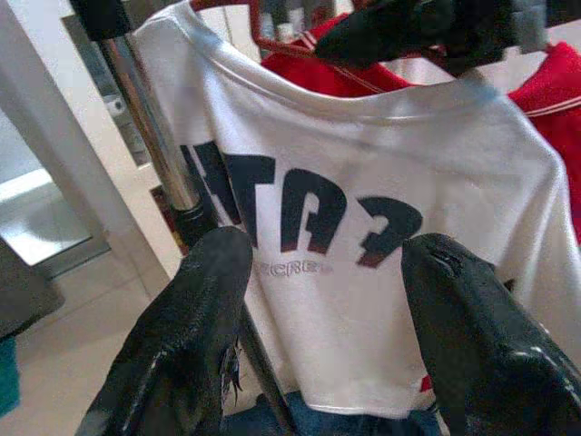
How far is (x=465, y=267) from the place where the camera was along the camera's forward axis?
75 mm

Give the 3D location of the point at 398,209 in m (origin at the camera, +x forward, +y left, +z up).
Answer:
(0.302, -0.086, 0.007)

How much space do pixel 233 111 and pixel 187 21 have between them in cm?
7.1

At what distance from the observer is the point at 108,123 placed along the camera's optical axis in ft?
2.57

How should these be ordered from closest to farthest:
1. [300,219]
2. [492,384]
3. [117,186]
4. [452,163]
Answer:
[492,384] → [452,163] → [300,219] → [117,186]

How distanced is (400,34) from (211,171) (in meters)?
0.21

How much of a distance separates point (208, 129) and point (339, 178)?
11.9 centimetres

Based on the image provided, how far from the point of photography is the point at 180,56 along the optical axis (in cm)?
28.3

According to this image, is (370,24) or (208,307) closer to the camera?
(208,307)

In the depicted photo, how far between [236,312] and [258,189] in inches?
10.31

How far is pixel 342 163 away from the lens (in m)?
0.29

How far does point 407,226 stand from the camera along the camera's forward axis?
1.011 feet

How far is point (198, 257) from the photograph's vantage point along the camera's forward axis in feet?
0.27

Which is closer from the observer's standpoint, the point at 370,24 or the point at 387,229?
the point at 370,24

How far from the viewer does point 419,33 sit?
183 millimetres

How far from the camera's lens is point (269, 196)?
342 mm

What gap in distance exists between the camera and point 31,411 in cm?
92.7

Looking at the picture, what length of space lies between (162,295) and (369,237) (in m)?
0.28

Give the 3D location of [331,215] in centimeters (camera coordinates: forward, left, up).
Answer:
(33.6, -3.5, 0.2)

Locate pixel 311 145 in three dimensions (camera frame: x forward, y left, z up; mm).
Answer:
(286, -14, 56)

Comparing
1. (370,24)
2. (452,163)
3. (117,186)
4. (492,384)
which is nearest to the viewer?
(492,384)
